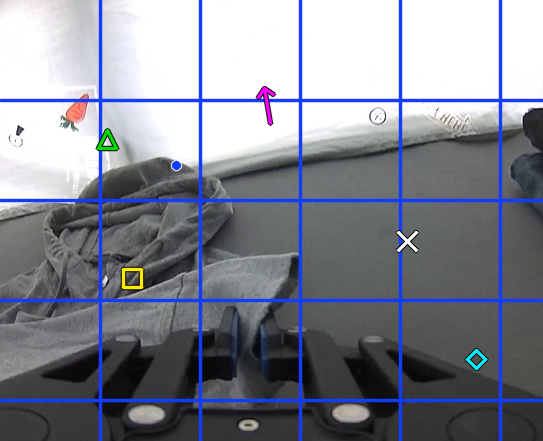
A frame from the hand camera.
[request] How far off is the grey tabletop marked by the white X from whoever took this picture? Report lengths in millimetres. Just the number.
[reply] 364
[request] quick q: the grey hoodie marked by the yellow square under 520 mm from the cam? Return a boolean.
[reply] true
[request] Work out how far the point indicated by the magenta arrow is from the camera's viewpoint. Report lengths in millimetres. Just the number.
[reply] 462
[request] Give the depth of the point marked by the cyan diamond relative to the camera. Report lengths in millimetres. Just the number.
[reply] 239
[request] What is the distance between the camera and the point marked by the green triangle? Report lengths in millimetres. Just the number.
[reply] 482
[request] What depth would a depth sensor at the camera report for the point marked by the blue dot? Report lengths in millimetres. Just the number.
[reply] 504
